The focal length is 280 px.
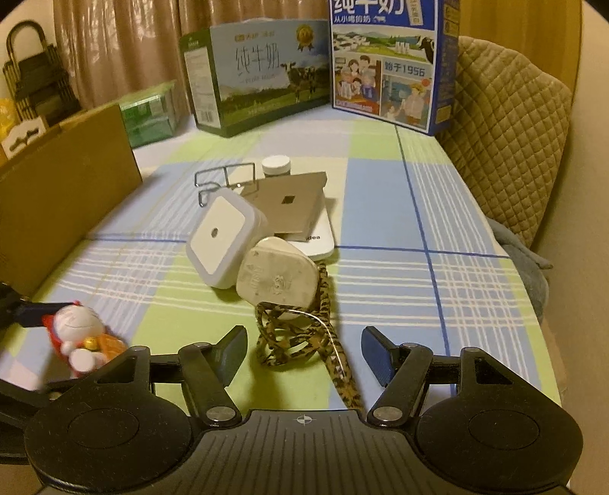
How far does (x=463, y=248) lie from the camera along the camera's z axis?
0.757 feet

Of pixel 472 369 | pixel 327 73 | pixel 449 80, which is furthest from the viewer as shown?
pixel 327 73

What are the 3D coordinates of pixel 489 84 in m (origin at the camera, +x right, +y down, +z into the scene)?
(0.377, -0.363, 0.402)

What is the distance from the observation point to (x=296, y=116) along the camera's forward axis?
50.3 centimetres

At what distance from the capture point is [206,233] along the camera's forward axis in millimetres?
211

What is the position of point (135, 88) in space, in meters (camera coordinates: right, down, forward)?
(-0.988, -1.026, 1.220)

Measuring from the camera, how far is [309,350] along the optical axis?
16.5 centimetres

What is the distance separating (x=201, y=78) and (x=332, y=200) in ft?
1.105

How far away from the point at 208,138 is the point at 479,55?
1.851 feet

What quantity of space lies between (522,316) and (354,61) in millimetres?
490

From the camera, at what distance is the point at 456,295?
19.5 centimetres

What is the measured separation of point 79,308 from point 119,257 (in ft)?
0.385

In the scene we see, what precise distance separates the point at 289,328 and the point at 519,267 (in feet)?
1.872

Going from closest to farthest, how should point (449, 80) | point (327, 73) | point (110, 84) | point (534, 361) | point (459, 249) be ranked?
1. point (534, 361)
2. point (459, 249)
3. point (449, 80)
4. point (327, 73)
5. point (110, 84)

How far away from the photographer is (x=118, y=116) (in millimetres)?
277

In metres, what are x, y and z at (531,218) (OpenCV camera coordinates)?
(0.587, -0.115, 0.559)

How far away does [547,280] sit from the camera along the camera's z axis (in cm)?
60.2

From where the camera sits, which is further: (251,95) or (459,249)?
(251,95)

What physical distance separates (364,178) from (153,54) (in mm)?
1548

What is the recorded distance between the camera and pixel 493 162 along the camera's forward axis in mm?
510

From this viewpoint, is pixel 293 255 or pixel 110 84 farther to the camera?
pixel 110 84

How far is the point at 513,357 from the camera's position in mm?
152
